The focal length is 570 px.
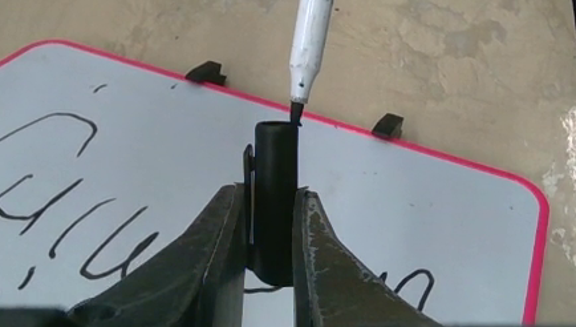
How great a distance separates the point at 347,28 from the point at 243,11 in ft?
0.311

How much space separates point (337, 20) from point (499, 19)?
0.129m

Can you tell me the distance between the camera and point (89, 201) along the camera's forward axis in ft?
1.127

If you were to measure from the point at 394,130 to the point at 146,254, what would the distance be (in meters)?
0.187

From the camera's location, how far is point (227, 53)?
1.577 ft

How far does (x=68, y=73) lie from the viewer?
44.6 centimetres

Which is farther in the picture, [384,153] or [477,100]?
[477,100]

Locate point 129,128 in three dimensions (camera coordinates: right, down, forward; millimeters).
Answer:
(-109, -25, 395)

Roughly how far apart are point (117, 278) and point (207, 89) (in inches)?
6.98

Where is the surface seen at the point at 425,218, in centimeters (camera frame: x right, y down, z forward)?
(8.1, 3.2, 34.0)

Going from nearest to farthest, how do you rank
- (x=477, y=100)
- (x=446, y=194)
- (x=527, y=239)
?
(x=527, y=239) < (x=446, y=194) < (x=477, y=100)

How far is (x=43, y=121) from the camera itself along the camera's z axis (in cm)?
40.0

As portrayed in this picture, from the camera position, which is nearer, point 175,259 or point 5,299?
point 175,259

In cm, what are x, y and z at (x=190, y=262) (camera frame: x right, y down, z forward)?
(-1.6, 1.6, 9.7)

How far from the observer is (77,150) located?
1.235ft

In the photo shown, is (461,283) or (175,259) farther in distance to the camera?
(461,283)

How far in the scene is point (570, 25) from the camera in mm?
421

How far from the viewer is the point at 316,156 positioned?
1.245 feet

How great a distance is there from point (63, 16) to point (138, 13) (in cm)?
8.0

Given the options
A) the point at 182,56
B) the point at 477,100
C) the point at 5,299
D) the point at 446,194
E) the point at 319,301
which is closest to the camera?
the point at 319,301

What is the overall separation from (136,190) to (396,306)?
0.956 feet

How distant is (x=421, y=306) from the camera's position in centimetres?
29.3

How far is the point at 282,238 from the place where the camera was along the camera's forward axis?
145mm
